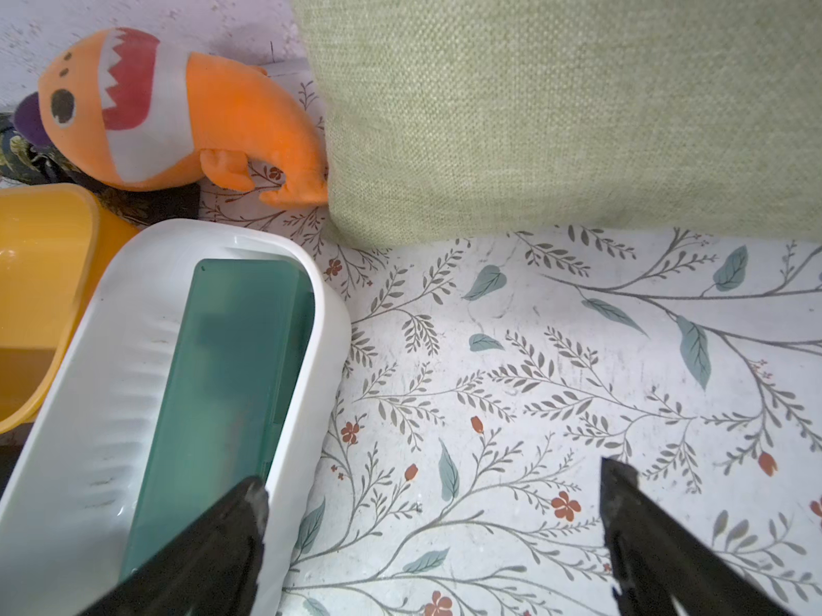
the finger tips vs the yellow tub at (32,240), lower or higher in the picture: lower
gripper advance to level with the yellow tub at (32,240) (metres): 0.240
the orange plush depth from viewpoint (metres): 0.245
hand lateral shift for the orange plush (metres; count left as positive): 0.199
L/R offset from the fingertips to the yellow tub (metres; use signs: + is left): 0.371
